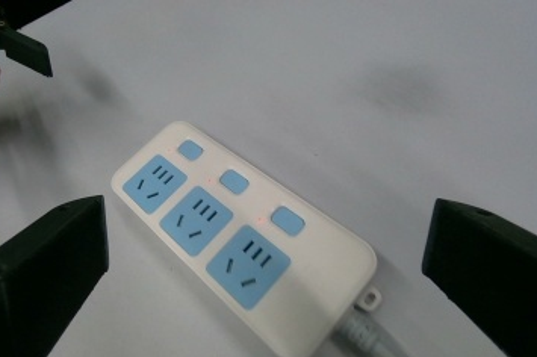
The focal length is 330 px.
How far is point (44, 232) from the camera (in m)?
0.071
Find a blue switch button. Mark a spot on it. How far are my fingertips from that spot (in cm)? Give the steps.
Where the fingertips would meet: pixel (256, 200), depth ≈ 11.2 cm
Blue switch button: pixel (286, 218), depth ≈ 18.2 cm
Ahead = object depth − fingertip depth = 18.2 − 11.2 = 7.0 cm
Right of the fingertips ≈ 2.2 cm
Down from the fingertips ≈ 1.4 cm
Distance = √(ahead² + right² + down²) = √(7.0² + 2.2² + 1.4²) = 7.5 cm
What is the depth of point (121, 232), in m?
0.238
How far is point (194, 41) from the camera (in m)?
0.338
